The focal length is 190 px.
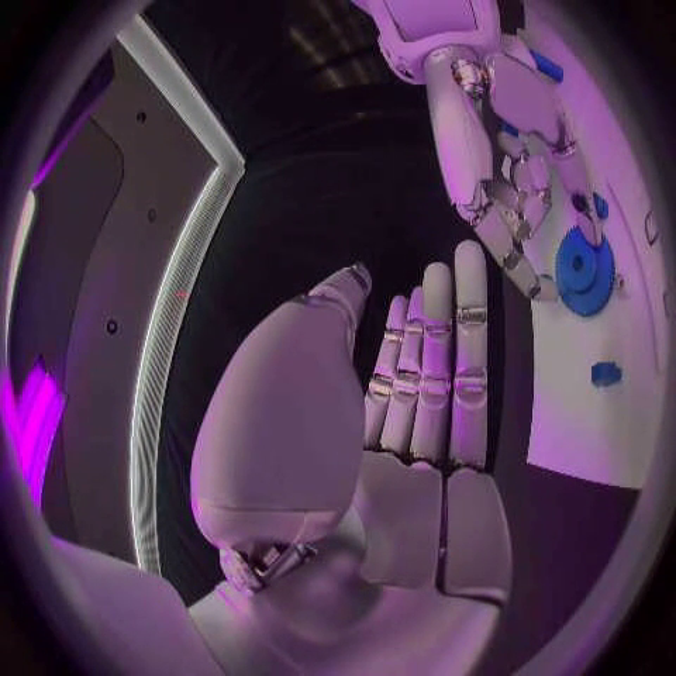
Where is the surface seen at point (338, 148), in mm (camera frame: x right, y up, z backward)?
(-16, 891, -915)

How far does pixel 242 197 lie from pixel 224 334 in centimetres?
84.1

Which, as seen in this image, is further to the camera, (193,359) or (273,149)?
(273,149)

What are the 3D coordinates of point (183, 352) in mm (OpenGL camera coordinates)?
(-954, -72, -922)

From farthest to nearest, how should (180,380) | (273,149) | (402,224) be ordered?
1. (273,149)
2. (180,380)
3. (402,224)

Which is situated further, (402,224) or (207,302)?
(207,302)

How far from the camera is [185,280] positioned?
3.253 feet

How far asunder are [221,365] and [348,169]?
0.998 meters

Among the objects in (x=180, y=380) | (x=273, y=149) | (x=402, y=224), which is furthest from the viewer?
(x=273, y=149)

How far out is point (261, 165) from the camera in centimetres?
116.5

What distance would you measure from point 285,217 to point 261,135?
843 millimetres

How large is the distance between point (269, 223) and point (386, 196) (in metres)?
0.616

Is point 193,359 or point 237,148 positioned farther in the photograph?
point 237,148

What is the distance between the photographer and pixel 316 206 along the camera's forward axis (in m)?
0.844

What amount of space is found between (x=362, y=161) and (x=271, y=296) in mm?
722

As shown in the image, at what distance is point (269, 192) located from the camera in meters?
1.010

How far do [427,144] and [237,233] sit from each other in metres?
1.152

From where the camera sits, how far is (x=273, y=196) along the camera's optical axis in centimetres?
98.3

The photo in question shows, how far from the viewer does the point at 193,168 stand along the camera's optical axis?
91.1 cm

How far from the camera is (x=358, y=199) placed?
77.2cm

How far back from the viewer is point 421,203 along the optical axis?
665mm

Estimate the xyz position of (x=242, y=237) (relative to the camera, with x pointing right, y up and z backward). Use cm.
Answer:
(-57.5, 47.2, -97.3)

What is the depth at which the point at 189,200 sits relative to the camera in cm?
93.8
